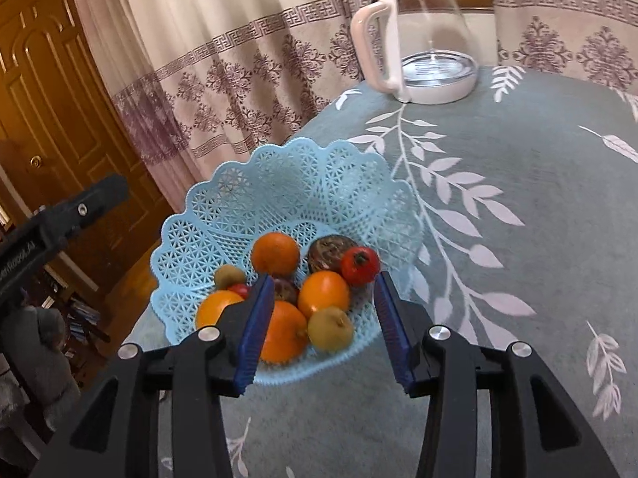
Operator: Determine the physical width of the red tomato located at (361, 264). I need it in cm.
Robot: 2.7cm
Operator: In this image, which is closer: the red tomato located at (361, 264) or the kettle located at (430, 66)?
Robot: the red tomato
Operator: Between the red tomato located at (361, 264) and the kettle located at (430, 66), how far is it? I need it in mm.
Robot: 354mm
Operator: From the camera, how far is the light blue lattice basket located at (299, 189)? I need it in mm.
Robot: 277mm
